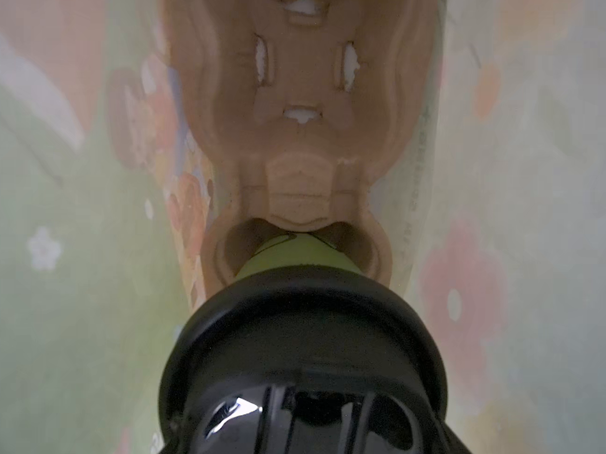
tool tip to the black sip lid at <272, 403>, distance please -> About 2.3 centimeters
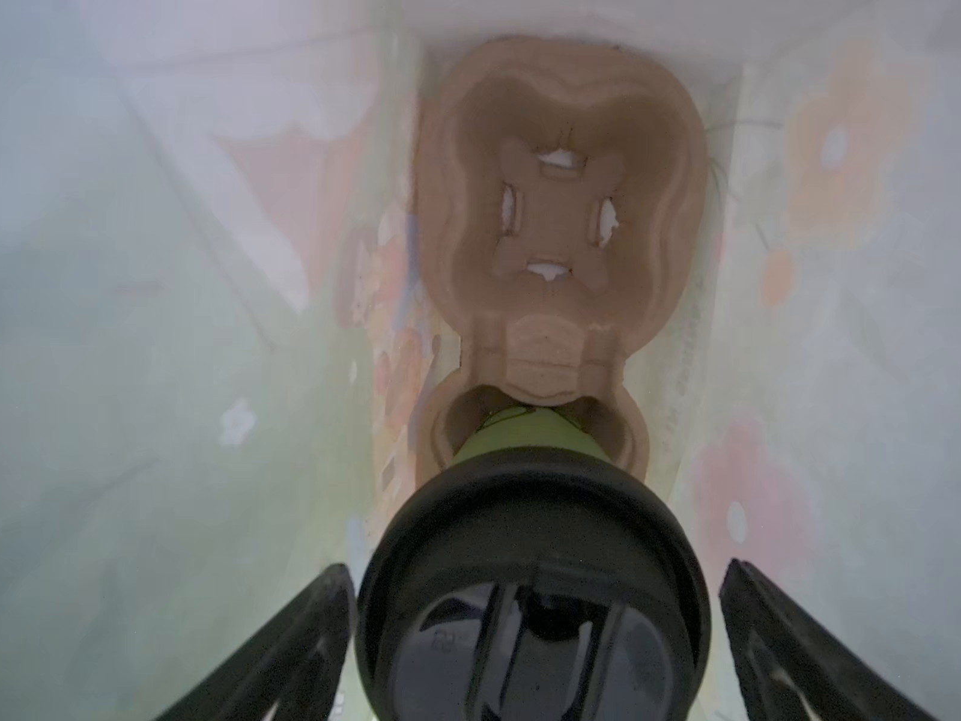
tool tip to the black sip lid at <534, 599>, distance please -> About 1.3 centimeters
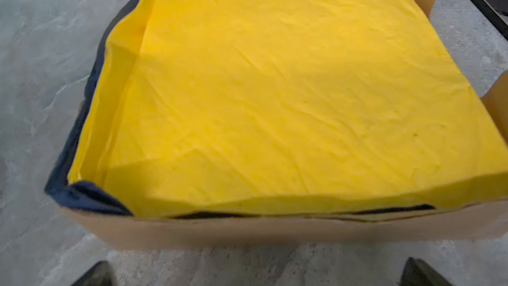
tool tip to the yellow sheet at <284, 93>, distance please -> About 9.4 centimeters
